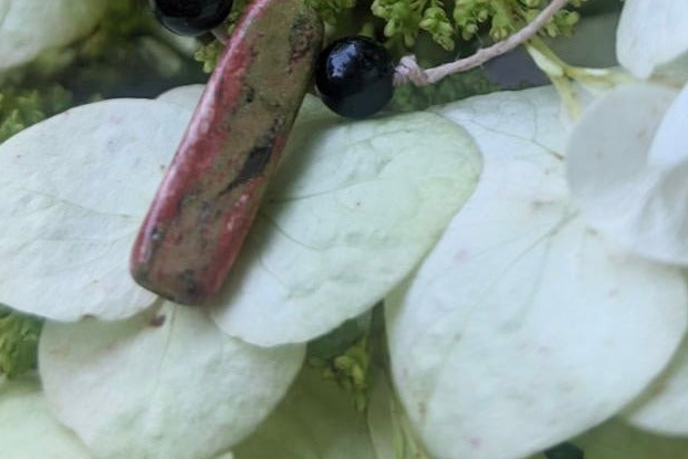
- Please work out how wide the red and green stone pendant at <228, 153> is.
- Roughly 0.007 meters
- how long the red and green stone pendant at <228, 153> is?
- Roughly 0.024 meters
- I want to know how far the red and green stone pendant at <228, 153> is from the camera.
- Roughly 0.148 meters
